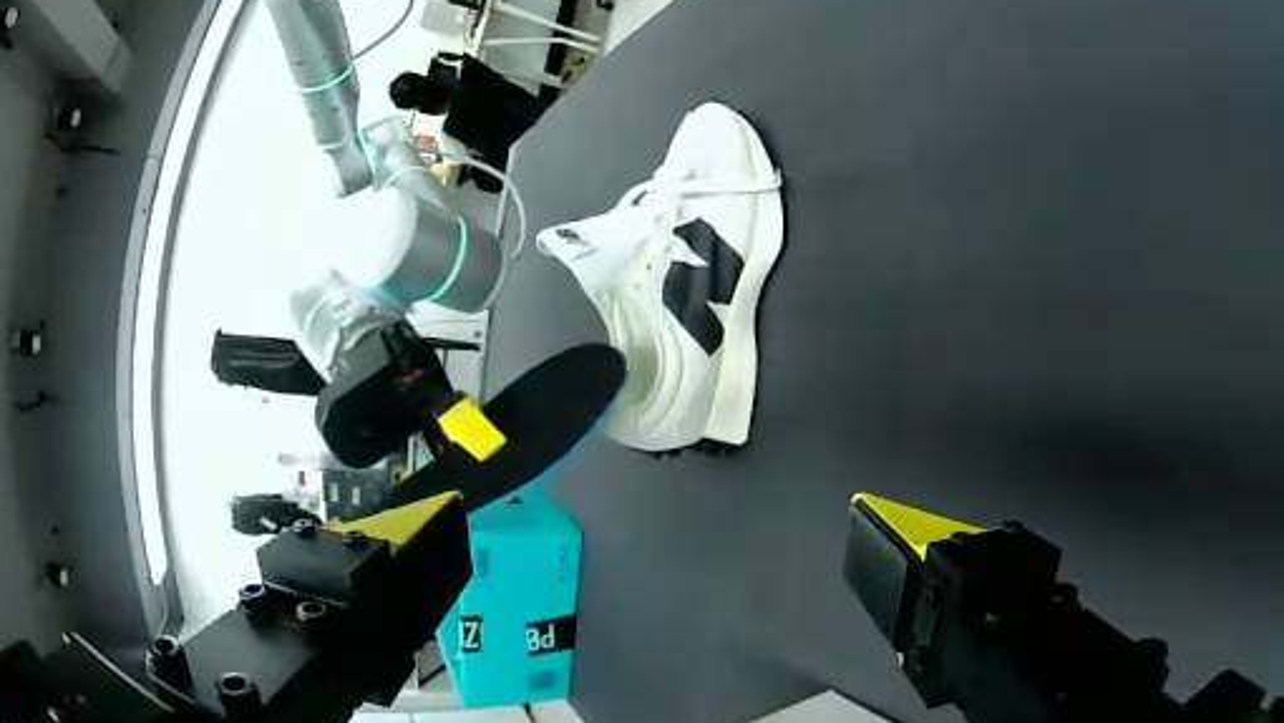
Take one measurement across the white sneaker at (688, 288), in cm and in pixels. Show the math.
Actual size ~ 21.4 cm
Edge pixels: (648, 182), (745, 438)
Size in the image = sqrt((745 - 648)**2 + (438 - 182)**2) = 274 px
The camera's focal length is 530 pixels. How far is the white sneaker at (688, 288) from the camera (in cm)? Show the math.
Depth = focal length * actual size / size in the image = 530 * 21.4 / 274 = 41.4 cm
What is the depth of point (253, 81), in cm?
253.1
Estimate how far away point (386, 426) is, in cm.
35.4
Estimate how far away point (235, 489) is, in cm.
245.5
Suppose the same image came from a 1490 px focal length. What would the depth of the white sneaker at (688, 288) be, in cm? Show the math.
Depth = focal length * actual size / size in the image = 1490 * 21.4 / 274 = 116.4 cm
